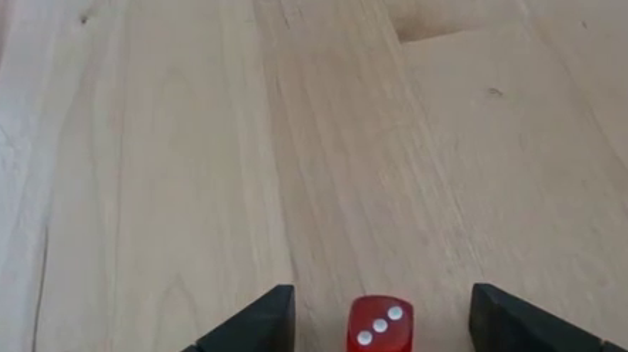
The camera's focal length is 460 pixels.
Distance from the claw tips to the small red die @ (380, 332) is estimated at 1 cm.
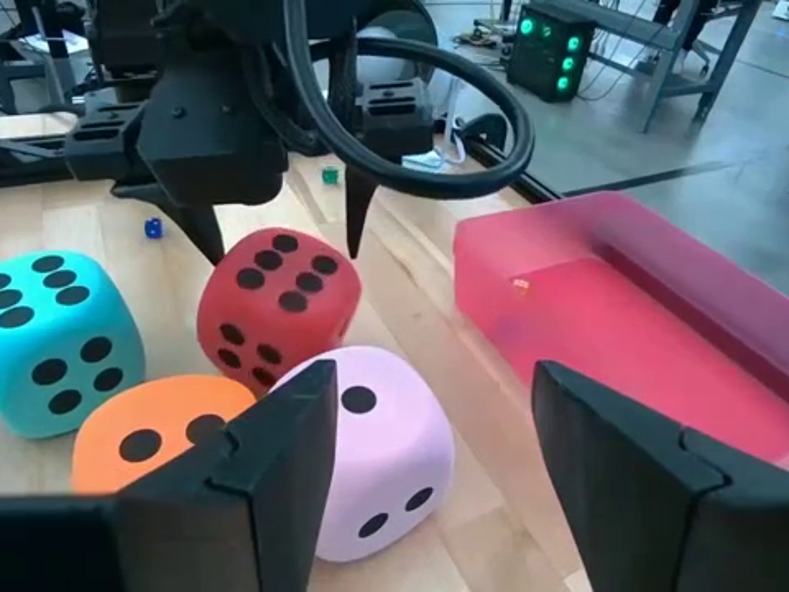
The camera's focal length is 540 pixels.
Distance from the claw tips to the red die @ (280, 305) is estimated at 21 cm.
